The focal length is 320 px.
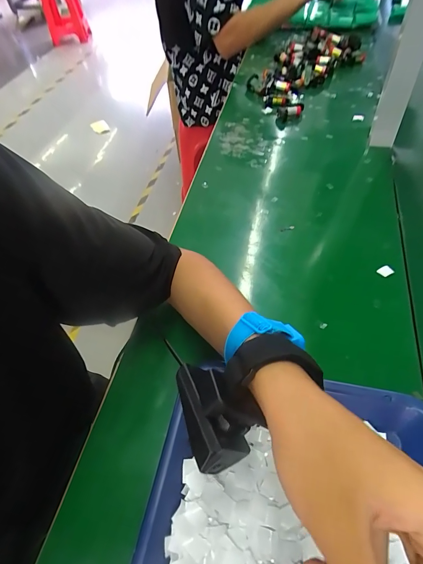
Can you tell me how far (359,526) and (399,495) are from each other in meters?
0.022

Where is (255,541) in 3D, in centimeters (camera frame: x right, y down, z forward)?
(3.8, 21.8, 25.0)

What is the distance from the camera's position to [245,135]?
2.284ft

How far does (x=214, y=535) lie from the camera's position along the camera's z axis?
0.826 feet

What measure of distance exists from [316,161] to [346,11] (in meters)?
0.764

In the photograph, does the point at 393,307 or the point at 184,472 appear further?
the point at 393,307

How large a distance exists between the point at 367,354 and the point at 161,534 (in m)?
0.292

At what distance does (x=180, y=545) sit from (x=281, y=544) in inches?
3.29

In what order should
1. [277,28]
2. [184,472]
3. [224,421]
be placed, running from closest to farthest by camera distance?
[224,421]
[184,472]
[277,28]

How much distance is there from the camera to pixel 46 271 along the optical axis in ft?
0.796

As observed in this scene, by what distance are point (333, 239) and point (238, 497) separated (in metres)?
0.384

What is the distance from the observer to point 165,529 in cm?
25.2

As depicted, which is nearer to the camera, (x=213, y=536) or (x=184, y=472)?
(x=213, y=536)

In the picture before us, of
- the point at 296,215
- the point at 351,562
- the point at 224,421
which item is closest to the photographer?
the point at 351,562

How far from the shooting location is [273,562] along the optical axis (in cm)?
23.9

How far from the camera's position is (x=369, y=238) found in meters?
0.497

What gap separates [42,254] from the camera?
0.757ft

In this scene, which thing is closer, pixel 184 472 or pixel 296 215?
pixel 184 472

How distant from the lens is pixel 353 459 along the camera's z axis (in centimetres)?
13.7

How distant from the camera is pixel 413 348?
0.366 meters

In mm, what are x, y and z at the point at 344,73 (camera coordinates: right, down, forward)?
(337, -520, 884)

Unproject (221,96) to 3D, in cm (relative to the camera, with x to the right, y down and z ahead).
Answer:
(3.6, -63.3, 120.3)

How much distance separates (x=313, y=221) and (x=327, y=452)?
0.435 m
